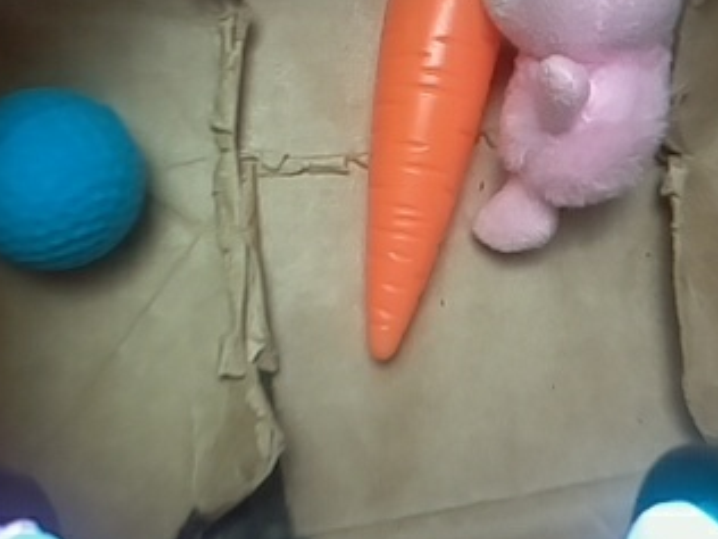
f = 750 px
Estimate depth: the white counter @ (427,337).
No white counter in view, so I can't say.

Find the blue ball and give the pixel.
(48,176)

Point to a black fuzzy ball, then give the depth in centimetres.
The camera can't see the black fuzzy ball from here.

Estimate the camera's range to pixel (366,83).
I'd say 19.2 cm.

